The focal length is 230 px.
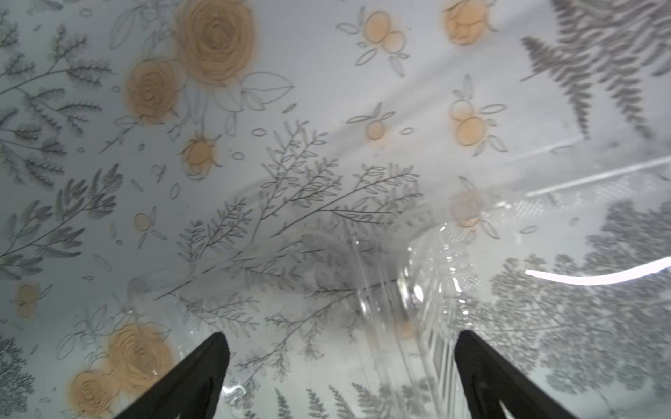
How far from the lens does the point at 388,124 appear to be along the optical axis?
4.38 inches

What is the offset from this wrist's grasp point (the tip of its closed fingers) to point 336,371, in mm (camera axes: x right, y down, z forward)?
(-2, 32, 32)

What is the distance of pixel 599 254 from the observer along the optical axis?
0.11 m

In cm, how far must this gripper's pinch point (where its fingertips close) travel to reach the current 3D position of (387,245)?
4.6

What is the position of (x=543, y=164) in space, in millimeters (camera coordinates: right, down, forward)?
(93, -19, 107)

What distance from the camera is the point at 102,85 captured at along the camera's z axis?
122 millimetres

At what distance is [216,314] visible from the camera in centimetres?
13.0

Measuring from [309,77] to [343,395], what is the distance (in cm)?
15.6

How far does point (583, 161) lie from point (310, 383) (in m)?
0.17

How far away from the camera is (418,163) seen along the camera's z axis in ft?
0.37

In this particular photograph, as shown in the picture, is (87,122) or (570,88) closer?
(570,88)

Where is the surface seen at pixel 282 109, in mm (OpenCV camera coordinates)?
(-28, -45, 115)

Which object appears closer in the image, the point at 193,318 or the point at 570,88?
the point at 570,88

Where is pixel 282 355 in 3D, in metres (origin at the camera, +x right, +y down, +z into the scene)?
(-0.031, 0.076, 0.129)

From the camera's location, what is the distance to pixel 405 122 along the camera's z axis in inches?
4.35

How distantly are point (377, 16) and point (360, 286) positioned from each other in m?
0.12

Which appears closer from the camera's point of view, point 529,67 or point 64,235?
point 529,67

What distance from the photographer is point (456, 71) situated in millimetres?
106

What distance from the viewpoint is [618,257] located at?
10.8cm

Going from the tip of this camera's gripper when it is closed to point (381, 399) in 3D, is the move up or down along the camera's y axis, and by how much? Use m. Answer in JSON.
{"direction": "down", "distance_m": 0.046}

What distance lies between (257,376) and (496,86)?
0.18 meters

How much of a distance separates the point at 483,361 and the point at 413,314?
4.5cm

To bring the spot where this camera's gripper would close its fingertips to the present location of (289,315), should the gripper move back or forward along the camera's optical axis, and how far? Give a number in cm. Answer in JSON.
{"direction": "forward", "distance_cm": 3.1}

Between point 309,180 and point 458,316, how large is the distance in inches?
3.87

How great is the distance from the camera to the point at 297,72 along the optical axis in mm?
113
